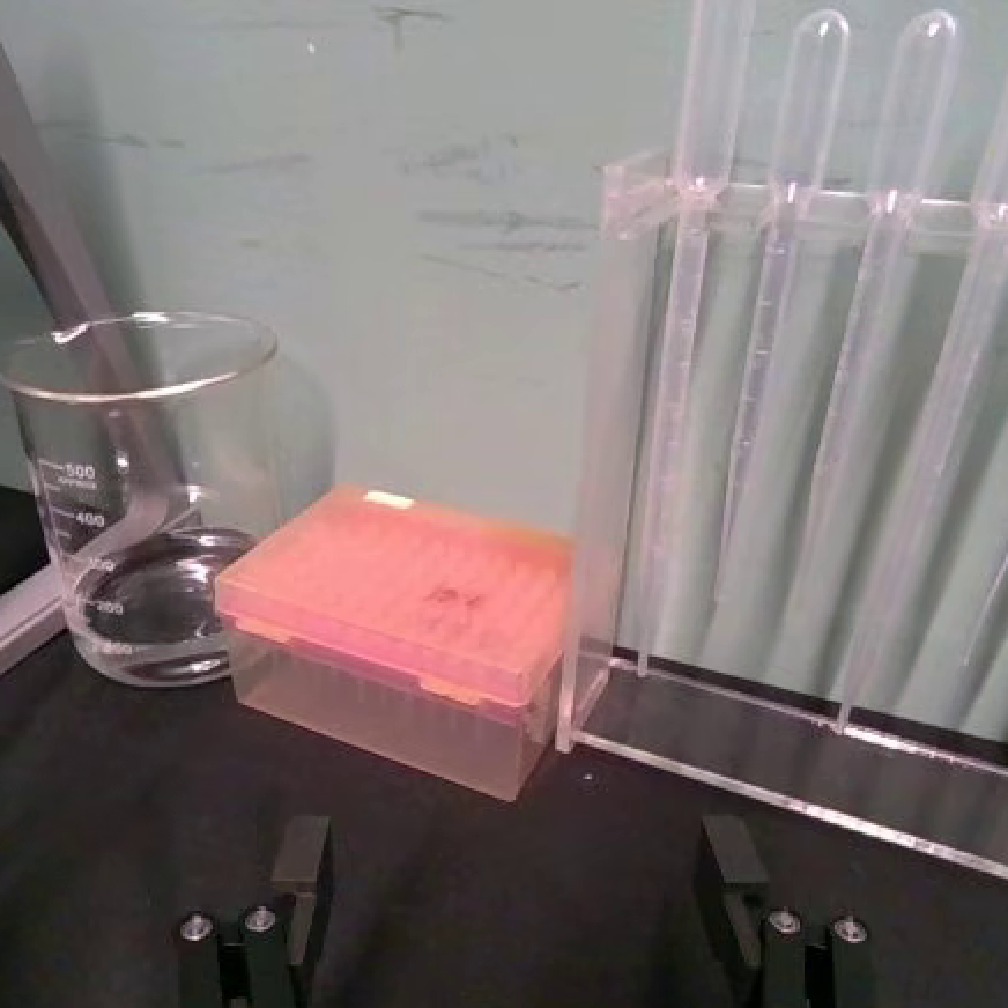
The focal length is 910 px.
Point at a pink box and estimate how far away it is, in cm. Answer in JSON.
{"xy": [394, 623], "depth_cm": 29.2}
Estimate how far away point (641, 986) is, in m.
0.239
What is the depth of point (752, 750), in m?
0.313
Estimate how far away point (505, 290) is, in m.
0.316
